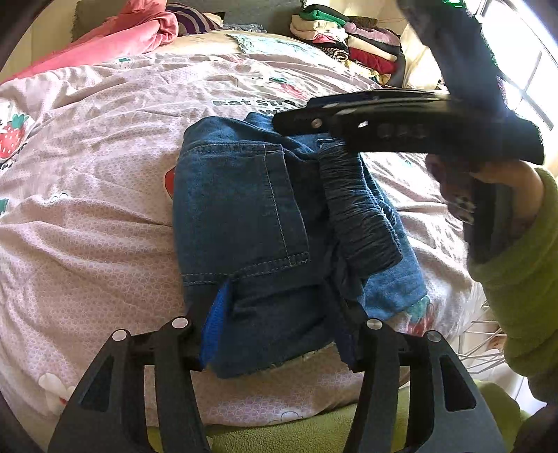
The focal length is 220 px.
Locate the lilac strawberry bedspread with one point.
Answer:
[87,174]

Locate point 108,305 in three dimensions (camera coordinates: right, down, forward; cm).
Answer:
(-11.0, 5.0, 10.1)

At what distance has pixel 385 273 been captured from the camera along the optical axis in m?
0.158

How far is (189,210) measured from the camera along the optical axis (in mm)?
126

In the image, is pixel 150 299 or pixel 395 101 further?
pixel 150 299

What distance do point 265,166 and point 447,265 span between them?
0.767 ft

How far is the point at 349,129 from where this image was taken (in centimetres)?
8.2

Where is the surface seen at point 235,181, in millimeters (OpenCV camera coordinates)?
(-27, -31, 135)

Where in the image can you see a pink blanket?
(133,35)

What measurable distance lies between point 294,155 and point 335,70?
66.8cm

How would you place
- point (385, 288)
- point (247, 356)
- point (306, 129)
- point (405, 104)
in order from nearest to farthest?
point (405, 104) < point (247, 356) < point (306, 129) < point (385, 288)

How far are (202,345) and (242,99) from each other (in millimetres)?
309

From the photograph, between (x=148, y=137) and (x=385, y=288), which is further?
(x=148, y=137)

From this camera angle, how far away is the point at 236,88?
0.964ft

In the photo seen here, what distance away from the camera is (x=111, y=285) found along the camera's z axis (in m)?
0.107

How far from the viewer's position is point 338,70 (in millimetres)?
571

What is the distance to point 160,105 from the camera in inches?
8.78

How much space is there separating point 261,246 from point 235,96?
27.0cm

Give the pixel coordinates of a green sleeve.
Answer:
(522, 265)

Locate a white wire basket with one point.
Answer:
(488, 342)

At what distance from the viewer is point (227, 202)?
127mm
